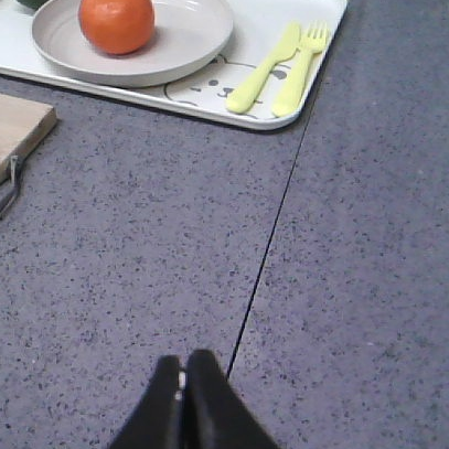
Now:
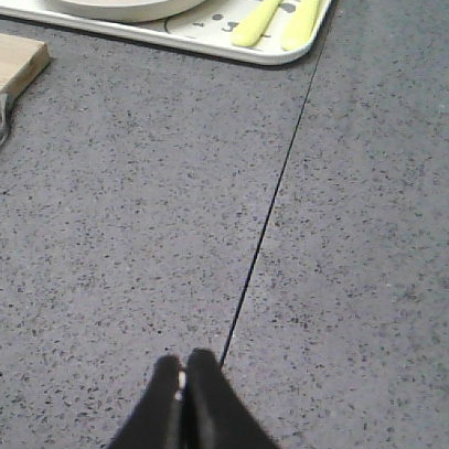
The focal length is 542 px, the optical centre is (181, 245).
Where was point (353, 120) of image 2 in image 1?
[338, 184]
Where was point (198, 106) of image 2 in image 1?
[194, 168]
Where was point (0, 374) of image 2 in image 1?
[8, 426]
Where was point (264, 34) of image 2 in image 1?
[256, 100]
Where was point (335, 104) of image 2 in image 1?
[322, 168]
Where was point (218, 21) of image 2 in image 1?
[214, 87]
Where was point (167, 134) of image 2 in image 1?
[165, 194]
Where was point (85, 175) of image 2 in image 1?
[89, 234]
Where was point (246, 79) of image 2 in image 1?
[239, 143]
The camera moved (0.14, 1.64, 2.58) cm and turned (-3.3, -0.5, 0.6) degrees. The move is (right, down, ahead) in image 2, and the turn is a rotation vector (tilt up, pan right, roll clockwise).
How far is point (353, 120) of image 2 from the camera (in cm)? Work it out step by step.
Same point in image 1: (338, 184)
Lens distortion: small
Without the rotation = (338, 184) rotated by (3.3, 0.5, -0.6) degrees = (344, 150)
Disparity in y = 150 - 120 = 30 px
Pixels from centre = 150 - 245 = -95 px
Depth = (focal length × move down - pixels from centre × move ahead) / disparity = (542 × 1.64 - (-95) × 2.58) / 30 = (888.88 - (-245.1)) / 30 = 1133.98 / 30 = 37.8 cm
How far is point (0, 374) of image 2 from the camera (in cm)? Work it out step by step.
Same point in image 1: (8, 426)
Lens distortion: small
Without the rotation = (8, 426) rotated by (3.3, 0.5, -0.6) degrees = (18, 393)
Disparity in y = 393 - 374 = 19 px
Pixels from centre = 393 - 245 = 148 px
Depth = (focal length × move down - pixels from centre × move ahead) / disparity = (542 × 1.64 - 148 × 2.58) / 19 = (888.88 - 381.84) / 19 = 507.04 / 19 = 26.7 cm
